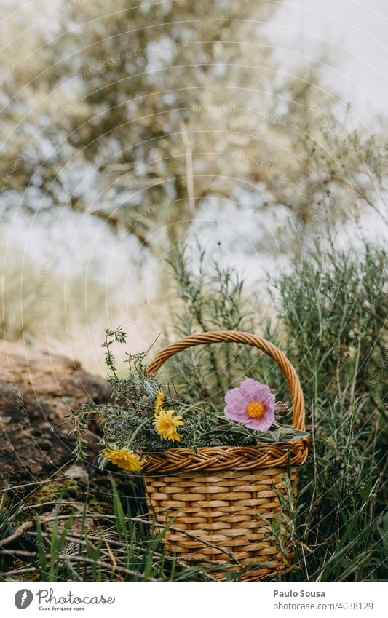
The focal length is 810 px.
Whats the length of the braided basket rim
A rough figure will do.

21cm

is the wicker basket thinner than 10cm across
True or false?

false

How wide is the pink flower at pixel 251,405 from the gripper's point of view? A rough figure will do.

6cm

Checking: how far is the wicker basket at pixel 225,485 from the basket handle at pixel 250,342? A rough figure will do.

21cm

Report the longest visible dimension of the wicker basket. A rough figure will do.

32cm

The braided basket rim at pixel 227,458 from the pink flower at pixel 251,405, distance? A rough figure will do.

9cm

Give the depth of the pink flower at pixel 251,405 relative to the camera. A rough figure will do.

109cm

